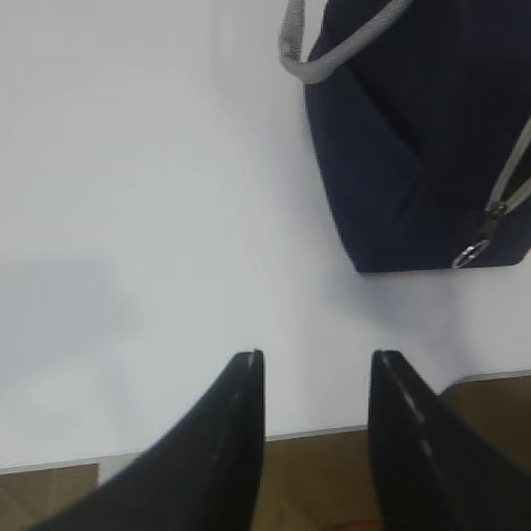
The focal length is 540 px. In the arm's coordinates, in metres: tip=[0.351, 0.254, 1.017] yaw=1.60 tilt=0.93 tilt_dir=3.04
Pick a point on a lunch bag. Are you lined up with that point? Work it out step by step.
Lunch bag: at (462, 122)
Spot straight below the gripper: (239, 512)
Error right in the picture: about 0.097 m
Error up in the picture: about 0.179 m
Picture right, in the arm's axes = (cos(yaw), sin(yaw)) = (cos(1.60), sin(1.60)) = (-0.029, 1.000)
Picture up, in the arm's axes = (-sin(yaw), cos(yaw)) = (-1.000, -0.029)
Move = error right * picture right + error up * picture up = 0.097 * (-0.029, 1.000) + 0.179 * (-1.000, -0.029) = (-0.182, 0.092) m
Goal = tip + move = (0.351, 0.254) + (-0.182, 0.092) = (0.169, 0.346) m
Length of the move = sqrt((-0.182)^2 + 0.092^2) = 0.204 m
Lined up (within 0.02 m)? 0.204 >= 0.02, so no
